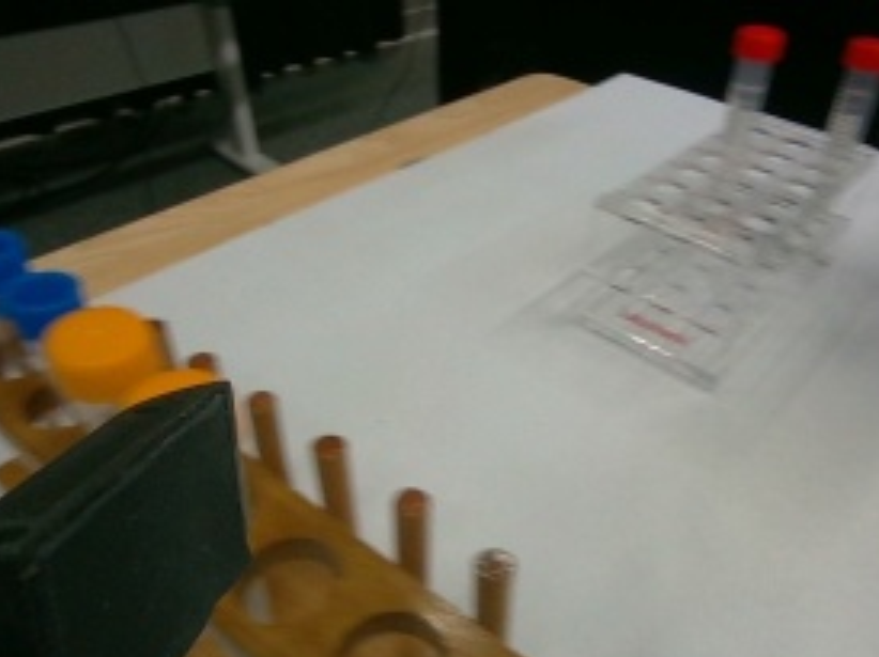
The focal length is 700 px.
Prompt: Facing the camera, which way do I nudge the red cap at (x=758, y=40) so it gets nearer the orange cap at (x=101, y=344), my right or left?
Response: right

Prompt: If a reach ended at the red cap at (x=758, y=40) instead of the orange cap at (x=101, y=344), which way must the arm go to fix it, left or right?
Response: left

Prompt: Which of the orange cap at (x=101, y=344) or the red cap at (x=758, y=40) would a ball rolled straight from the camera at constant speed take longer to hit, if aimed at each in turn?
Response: the red cap

